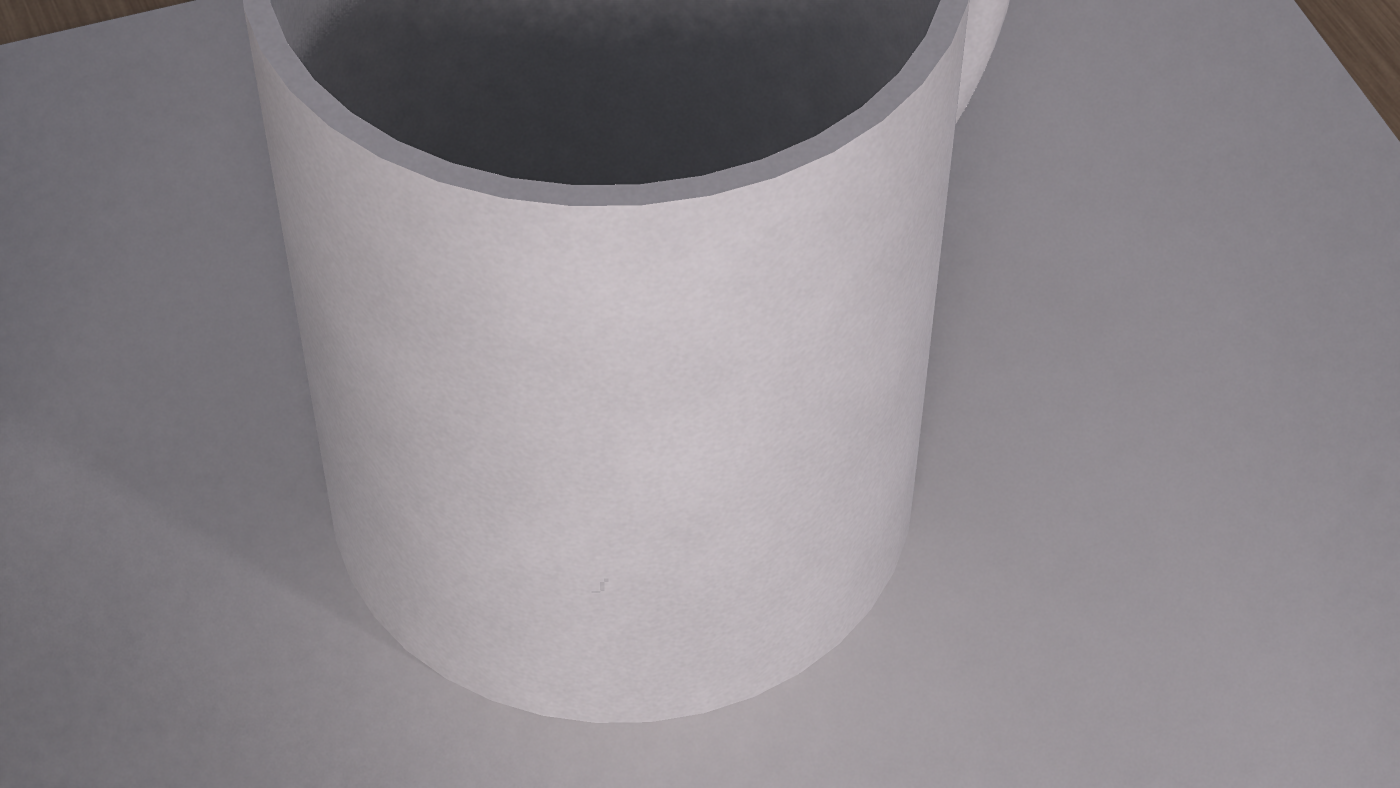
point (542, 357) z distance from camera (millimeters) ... 288
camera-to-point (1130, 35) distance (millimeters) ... 430
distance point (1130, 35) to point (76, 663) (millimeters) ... 199
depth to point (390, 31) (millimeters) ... 338
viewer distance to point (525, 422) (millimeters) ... 297
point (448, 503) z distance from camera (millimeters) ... 316
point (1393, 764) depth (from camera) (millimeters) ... 341
